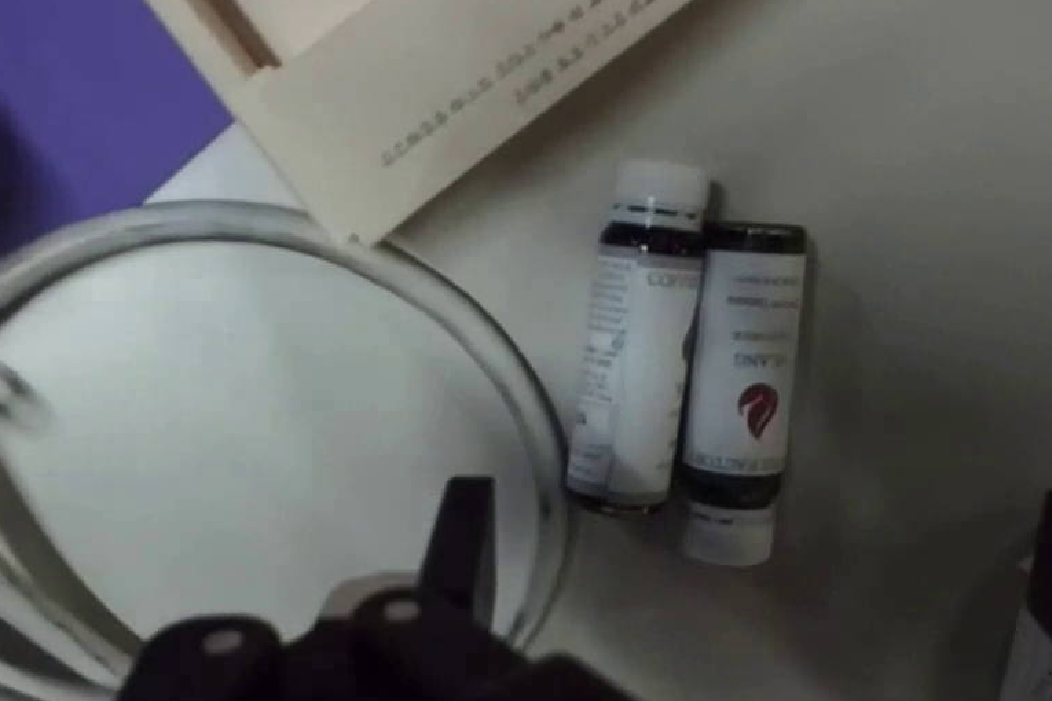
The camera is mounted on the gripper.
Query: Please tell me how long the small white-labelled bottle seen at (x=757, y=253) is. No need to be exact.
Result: My estimate is 8 cm.
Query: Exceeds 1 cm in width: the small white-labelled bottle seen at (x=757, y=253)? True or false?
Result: True
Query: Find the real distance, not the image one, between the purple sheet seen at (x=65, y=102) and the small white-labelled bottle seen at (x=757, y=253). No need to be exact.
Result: roughly 15 cm
